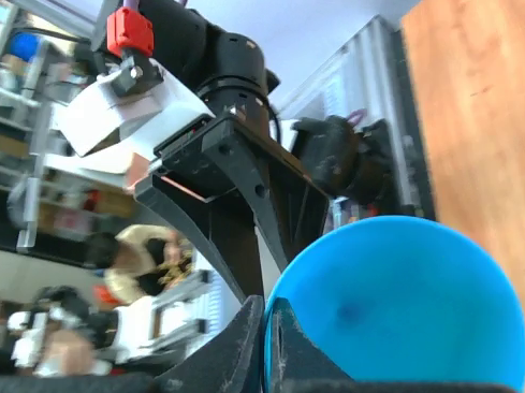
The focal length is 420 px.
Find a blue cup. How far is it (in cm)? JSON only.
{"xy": [400, 299], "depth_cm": 16.4}
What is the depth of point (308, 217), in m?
0.279
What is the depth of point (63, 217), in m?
4.227
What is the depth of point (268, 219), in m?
0.251
